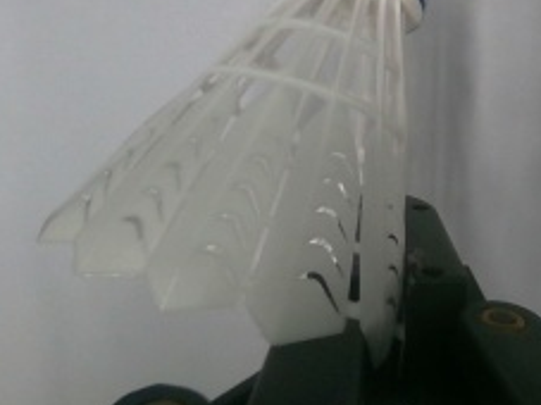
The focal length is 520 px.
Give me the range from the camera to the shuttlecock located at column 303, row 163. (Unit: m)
0.066 meters
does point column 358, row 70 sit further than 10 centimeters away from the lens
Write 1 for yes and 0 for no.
0
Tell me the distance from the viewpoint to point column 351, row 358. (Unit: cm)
6.2 centimeters
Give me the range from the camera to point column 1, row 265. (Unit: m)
0.172 meters
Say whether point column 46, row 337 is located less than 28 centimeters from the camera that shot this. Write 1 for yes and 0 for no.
1
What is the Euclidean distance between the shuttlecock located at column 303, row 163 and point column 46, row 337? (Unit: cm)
13.9 centimeters
